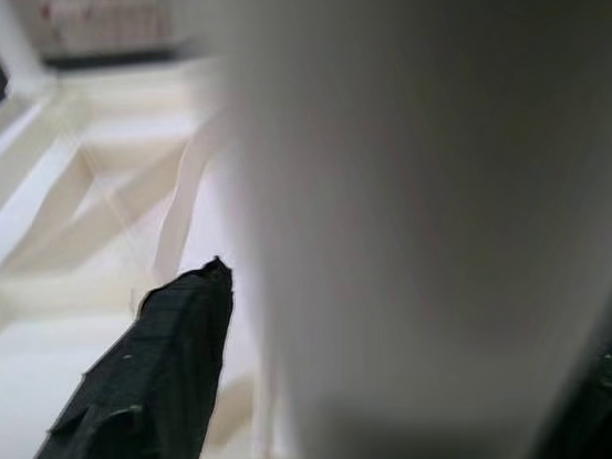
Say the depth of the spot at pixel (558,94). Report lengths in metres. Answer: About 0.040 metres.
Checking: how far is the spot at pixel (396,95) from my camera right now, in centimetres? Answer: About 4.3 centimetres.
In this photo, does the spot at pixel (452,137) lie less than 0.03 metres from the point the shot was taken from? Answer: No.
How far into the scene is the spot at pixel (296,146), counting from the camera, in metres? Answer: About 0.052 metres.
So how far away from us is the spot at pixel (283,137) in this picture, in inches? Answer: About 2.0 inches.
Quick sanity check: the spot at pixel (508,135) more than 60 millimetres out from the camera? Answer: No.
